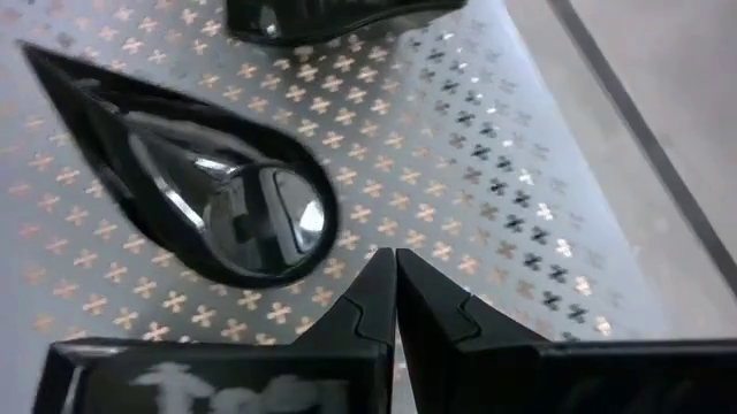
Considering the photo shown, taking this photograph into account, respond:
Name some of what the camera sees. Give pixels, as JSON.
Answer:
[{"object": "glossy teardrop plate", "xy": [196, 190]}]

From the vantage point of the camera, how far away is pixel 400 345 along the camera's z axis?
13.6cm

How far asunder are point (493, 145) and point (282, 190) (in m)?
0.086

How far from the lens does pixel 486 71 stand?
0.531ft

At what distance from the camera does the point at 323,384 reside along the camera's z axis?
0.033 m

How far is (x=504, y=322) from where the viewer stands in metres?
0.065

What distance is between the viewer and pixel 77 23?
0.152 metres

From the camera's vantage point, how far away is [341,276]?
13.4 cm

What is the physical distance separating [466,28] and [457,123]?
0.162 ft

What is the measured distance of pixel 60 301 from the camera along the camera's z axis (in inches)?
4.97

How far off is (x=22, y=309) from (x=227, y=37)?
12.4cm

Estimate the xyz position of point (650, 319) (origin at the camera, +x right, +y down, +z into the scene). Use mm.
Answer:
(108, 42, 141)

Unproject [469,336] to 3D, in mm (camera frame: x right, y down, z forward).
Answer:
(17, 21, 60)

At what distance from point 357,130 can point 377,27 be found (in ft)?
0.167

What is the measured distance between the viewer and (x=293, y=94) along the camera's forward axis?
0.150 metres
